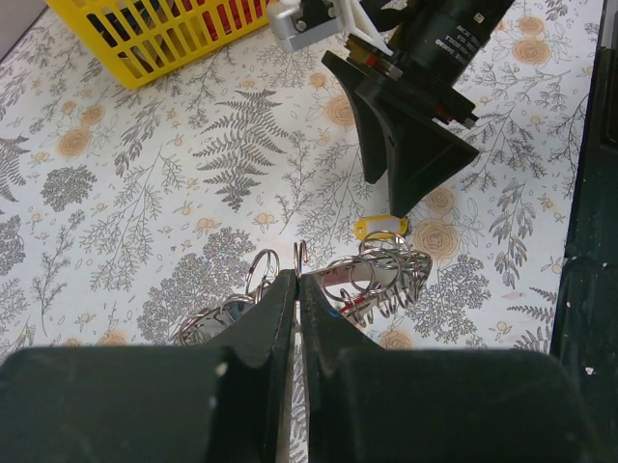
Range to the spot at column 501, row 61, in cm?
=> 41.8 centimetres
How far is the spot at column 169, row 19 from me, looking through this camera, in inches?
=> 15.5 inches
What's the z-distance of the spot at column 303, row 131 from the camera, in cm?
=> 40.8 centimetres
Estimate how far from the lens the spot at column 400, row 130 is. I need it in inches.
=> 9.9 inches
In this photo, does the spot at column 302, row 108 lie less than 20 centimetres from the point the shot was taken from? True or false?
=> false
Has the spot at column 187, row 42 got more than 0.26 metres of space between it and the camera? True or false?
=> true
